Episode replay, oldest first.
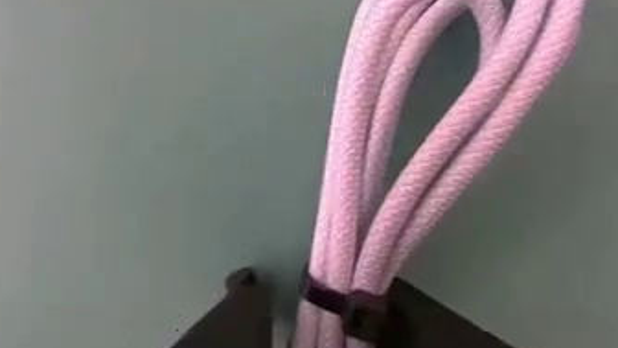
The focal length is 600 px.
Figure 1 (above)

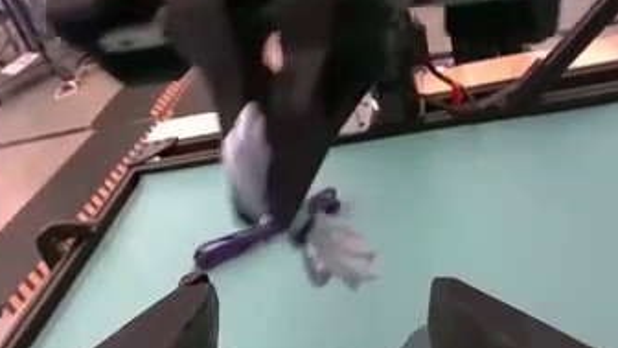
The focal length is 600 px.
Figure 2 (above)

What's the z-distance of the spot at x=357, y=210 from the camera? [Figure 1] About 91 millimetres from the camera.
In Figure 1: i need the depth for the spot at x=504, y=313 Close to 124 millimetres.
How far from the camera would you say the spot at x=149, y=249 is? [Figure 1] About 116 millimetres from the camera.
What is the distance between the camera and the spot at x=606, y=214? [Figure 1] Maybe 120 millimetres.
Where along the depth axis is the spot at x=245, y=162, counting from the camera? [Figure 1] That's 113 millimetres.
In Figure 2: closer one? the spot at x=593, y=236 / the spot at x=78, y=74 Closer: the spot at x=593, y=236
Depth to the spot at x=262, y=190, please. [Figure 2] It's roughly 200 millimetres from the lens.
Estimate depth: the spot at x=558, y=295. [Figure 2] 494 millimetres or so.
